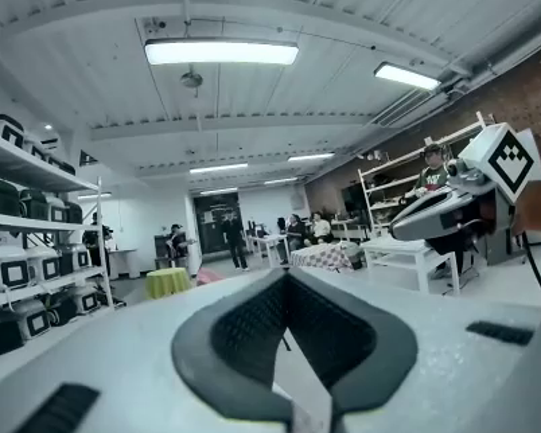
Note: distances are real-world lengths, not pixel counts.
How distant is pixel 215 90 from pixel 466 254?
4.06 m

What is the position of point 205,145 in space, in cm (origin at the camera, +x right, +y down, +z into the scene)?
(-133.7, -138.2, 383.0)

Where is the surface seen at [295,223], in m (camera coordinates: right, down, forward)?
(0.656, 0.205, 5.417)

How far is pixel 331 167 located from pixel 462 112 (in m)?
3.34

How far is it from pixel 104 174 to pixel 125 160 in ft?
4.57

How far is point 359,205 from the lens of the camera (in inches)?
204.20

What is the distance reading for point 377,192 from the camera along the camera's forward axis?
463.8 cm

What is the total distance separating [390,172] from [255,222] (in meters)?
3.68

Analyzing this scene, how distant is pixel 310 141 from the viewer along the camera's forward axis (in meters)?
4.61

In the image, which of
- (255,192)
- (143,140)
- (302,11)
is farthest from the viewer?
(255,192)

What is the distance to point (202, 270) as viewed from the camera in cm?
219.5

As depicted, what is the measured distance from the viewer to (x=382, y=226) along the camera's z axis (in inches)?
169.26

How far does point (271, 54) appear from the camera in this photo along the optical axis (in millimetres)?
1263

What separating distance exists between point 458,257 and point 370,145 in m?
3.44

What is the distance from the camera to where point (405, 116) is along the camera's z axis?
3.18 meters

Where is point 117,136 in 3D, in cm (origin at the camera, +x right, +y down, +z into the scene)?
(-221.5, -103.3, 239.4)

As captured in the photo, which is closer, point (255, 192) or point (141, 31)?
point (141, 31)

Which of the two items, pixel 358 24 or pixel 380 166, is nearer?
pixel 358 24

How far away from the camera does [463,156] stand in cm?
19.5

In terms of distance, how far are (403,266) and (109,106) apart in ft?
12.31

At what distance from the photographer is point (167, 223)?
5.11 m

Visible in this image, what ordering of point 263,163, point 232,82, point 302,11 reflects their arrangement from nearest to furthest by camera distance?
point 302,11 → point 232,82 → point 263,163

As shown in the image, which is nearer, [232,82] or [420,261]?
[420,261]
